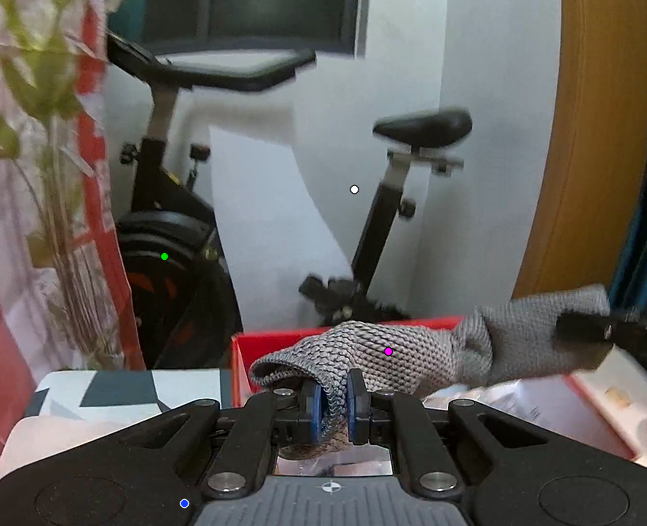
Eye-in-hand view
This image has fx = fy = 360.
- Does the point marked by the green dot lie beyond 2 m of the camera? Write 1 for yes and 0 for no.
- 0
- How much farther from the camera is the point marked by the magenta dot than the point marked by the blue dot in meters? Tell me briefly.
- 0.103 m more distance.
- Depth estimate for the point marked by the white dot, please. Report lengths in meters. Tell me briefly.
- I'd say 1.130 m.
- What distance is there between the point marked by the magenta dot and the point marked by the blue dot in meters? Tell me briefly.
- It's about 0.115 m.
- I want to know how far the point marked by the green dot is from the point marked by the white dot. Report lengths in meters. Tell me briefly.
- About 0.616 m, straight-line.
